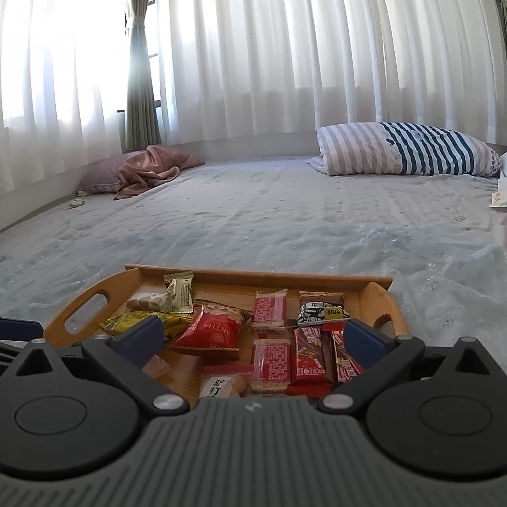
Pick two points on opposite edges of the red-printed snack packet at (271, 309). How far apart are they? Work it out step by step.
Physical span ≈ 3.6 cm
Edge pixels: (253, 309), (285, 310)
Apparent span = √((285 - 253)² + (310 - 309)²) = 32 px
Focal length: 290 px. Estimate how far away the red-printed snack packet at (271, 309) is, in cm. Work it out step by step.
Depth = focal length × physical span / apparent span = 290 × 3.6 / 32 = 32.6 cm
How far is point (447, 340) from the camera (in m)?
0.238
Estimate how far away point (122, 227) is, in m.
0.702
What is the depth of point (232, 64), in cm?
145.7
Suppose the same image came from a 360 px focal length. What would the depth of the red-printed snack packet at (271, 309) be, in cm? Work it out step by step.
Depth = focal length × physical span / apparent span = 360 × 3.6 / 32 = 40.5 cm
